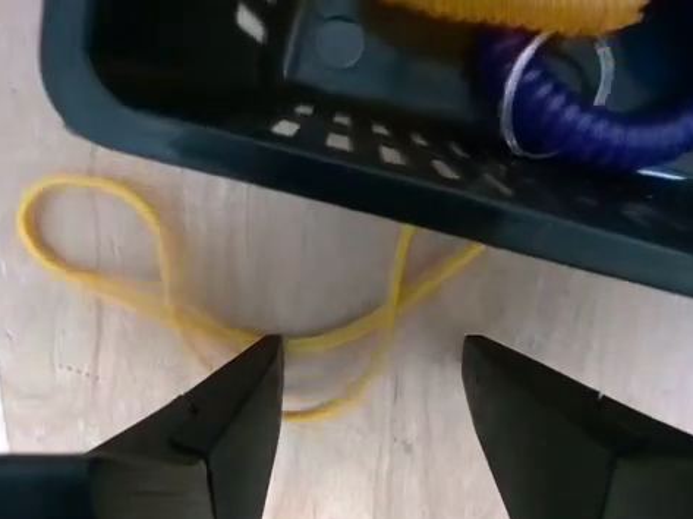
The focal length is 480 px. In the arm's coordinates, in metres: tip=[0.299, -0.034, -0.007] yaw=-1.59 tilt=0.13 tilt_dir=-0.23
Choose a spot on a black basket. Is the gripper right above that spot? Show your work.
Black basket: pixel (296, 96)
Going straight down, the gripper lands at: (371, 350)
Gap right in the picture ≈ -0.016 m
Gap up in the picture ≈ 0.056 m
Picture right, in the arm's axes = (cos(yaw), sin(yaw)) = (cos(-1.59), sin(-1.59)) = (-0.019, -1.000)
Picture up, in the arm's axes = (-sin(yaw), cos(yaw)) = (1.000, -0.019)
Move = gap right · picture right + gap up · picture up = -0.016 · (-0.019, -1.000) + 0.056 · (1.000, -0.019) = (0.056, 0.015) m
Target = tip + move = (0.299, -0.034) + (0.056, 0.015) = (0.355, -0.019) m
Distance to move = √(0.056² + 0.015²) = 0.058 m
Lined up (within 0.02 m)? 0.058 ≥ 0.02, so no
